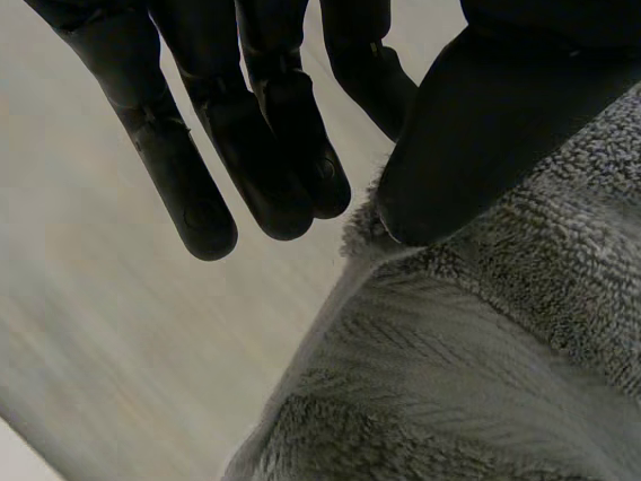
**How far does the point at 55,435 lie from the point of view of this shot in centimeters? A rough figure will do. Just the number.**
51

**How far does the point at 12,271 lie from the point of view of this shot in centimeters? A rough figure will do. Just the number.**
52

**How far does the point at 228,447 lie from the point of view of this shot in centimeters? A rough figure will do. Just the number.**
54

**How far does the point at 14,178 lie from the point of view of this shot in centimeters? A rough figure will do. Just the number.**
52

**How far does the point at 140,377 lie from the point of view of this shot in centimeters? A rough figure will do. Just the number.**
53

